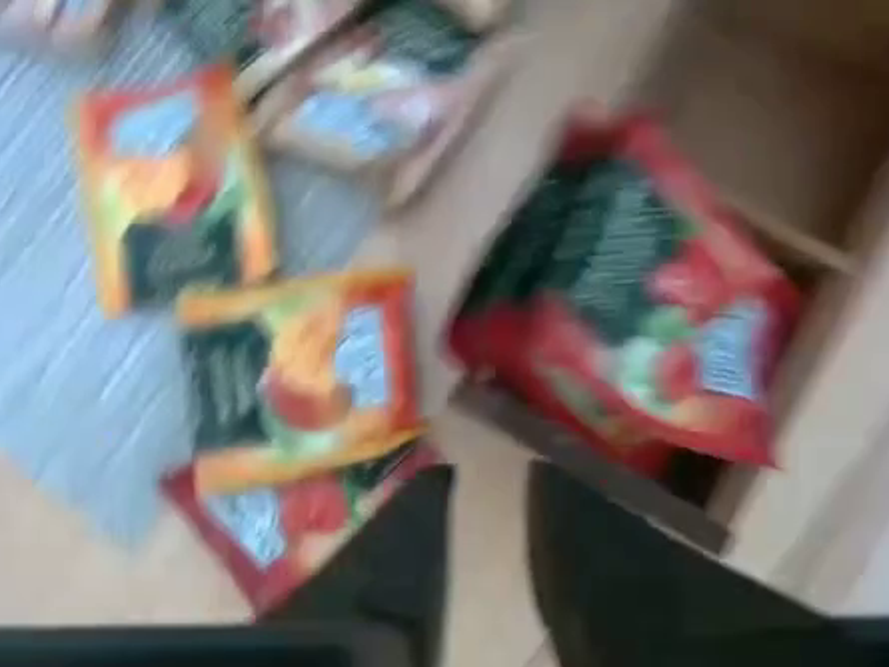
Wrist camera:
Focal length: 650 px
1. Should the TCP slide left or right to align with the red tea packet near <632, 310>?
right
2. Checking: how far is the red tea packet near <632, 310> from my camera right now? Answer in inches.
5.7 in
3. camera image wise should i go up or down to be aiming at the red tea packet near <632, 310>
up
